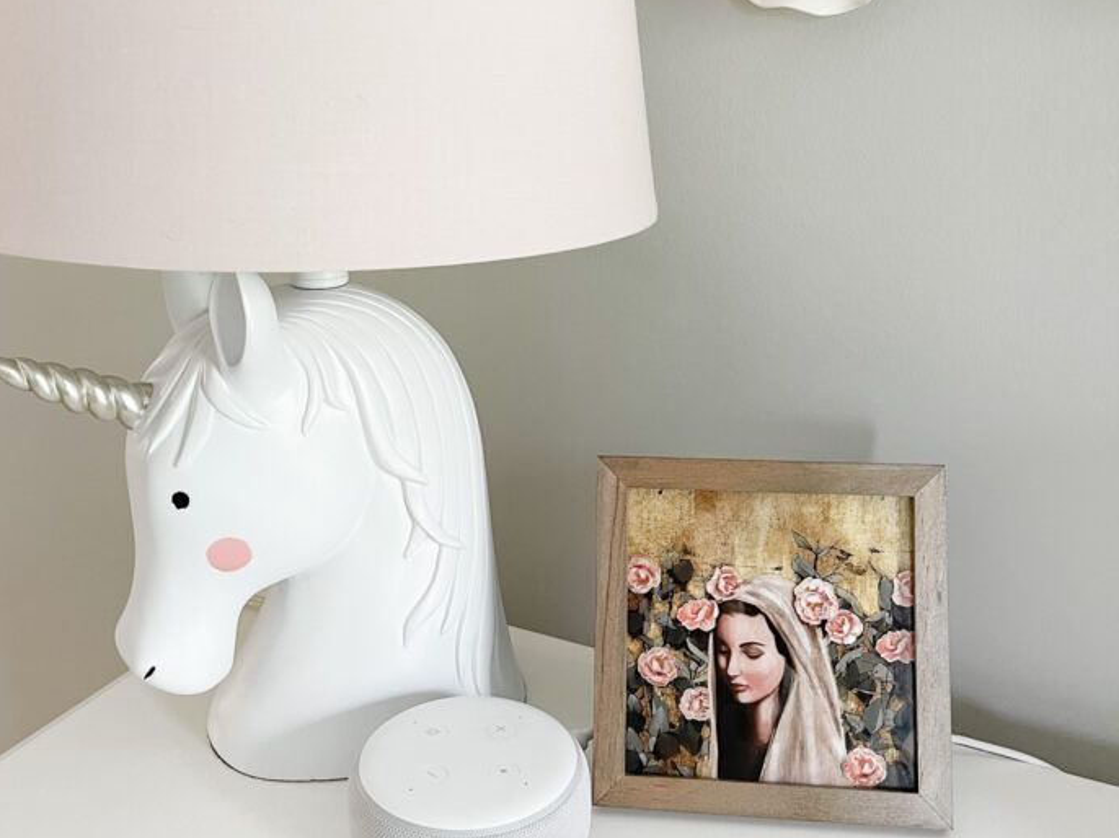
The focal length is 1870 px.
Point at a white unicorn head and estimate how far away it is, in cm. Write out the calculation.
Location: (300, 509)
Edge pixels: (211, 274), (380, 714)
Span in the image = √((380 − 211)² + (714 − 274)²) = 471 px
Actual span ≈ 20.1 cm
Depth = focal length × actual span ÷ span in the image = 1870 × 20.1 ÷ 471 = 79.8 cm
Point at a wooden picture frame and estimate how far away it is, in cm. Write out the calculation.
Location: (850, 659)
Edge pixels: (601, 491), (951, 789)
Span in the image = √((951 − 601)² + (789 − 491)²) = 460 px
Actual span ≈ 19.4 cm
Depth = focal length × actual span ÷ span in the image = 1870 × 19.4 ÷ 460 = 78.9 cm
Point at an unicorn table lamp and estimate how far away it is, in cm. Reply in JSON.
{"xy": [292, 85], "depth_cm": 66.2}
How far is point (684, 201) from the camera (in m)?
0.919
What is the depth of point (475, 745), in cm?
76.2
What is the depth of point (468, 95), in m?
0.681
